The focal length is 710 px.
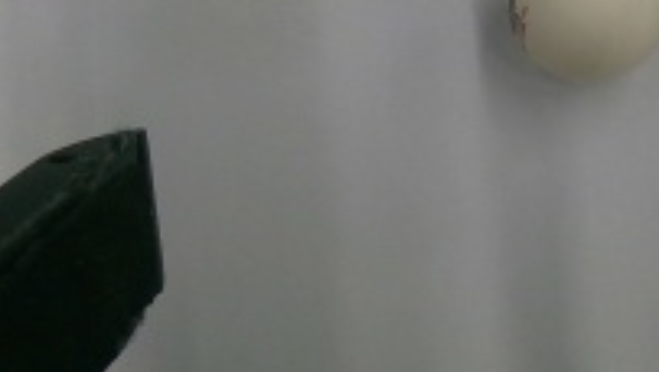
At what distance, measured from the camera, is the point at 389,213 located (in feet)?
0.673

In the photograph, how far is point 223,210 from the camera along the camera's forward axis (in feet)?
0.717

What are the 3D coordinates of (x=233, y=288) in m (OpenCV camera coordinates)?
(-0.027, 0.029, 0.218)

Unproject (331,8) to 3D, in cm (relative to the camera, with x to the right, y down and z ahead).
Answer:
(0.1, -5.3, 20.8)

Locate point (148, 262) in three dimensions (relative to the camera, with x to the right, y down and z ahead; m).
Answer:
(-0.020, 0.008, 0.086)

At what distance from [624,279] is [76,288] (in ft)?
0.508

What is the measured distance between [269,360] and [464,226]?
0.069 meters

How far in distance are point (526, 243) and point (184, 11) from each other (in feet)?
0.405

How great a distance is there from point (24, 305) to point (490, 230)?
0.485 ft

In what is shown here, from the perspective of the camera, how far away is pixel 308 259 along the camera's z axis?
212mm

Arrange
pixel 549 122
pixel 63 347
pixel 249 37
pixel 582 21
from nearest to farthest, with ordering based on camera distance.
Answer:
1. pixel 63 347
2. pixel 582 21
3. pixel 549 122
4. pixel 249 37

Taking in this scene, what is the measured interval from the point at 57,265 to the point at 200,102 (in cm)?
15.2

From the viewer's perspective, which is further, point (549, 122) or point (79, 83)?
point (79, 83)

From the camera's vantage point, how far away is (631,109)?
0.185 metres

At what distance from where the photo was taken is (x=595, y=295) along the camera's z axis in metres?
0.190

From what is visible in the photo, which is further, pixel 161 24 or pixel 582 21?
pixel 161 24

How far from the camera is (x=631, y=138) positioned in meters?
0.185

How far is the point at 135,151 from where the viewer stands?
8.3 centimetres

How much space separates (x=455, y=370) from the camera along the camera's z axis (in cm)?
20.1

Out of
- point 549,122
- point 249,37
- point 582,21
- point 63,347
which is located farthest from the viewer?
point 249,37

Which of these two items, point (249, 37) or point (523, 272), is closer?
point (523, 272)

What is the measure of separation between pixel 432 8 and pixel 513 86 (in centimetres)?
3.3

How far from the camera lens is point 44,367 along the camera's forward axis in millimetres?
70
